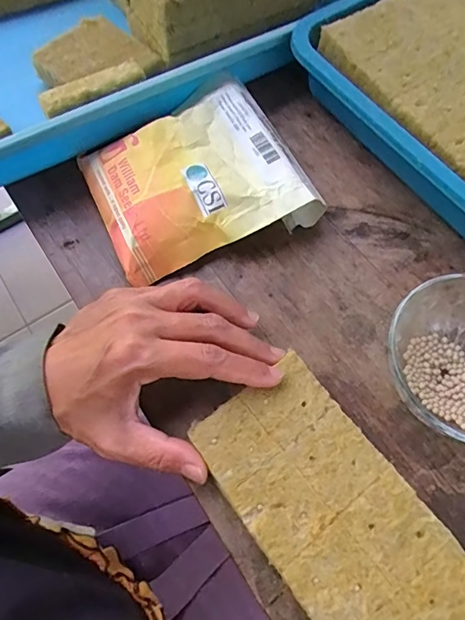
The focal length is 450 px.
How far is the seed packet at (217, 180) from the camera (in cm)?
30.8
